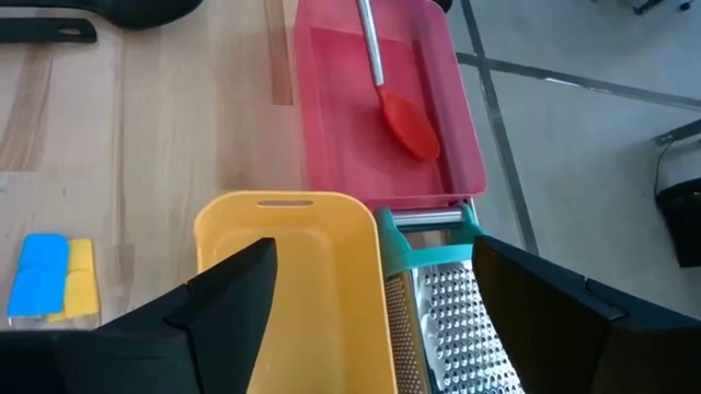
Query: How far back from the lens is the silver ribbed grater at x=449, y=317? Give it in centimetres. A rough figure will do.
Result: Around 29 centimetres.
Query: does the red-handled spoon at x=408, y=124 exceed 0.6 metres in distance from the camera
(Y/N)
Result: N.
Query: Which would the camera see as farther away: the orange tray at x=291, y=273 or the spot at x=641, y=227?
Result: The spot at x=641, y=227.
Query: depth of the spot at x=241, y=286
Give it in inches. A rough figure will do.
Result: Around 3 inches.
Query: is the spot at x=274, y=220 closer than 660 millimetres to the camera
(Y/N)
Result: Y.
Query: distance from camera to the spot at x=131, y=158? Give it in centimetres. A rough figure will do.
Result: Around 32 centimetres.
